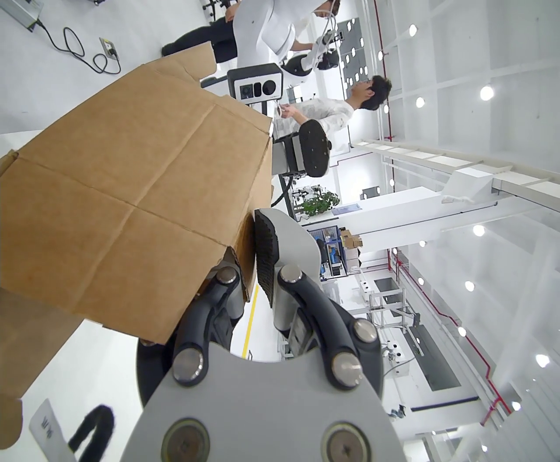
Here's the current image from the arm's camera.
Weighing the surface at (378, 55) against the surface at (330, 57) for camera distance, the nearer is the surface at (330, 57).
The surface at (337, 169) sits 7.8 m from the camera.
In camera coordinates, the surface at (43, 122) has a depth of 0.8 m.
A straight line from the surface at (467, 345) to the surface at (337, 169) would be 6.9 m long.
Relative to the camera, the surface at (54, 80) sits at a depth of 0.8 m.
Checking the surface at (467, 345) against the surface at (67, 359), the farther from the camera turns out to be the surface at (467, 345).
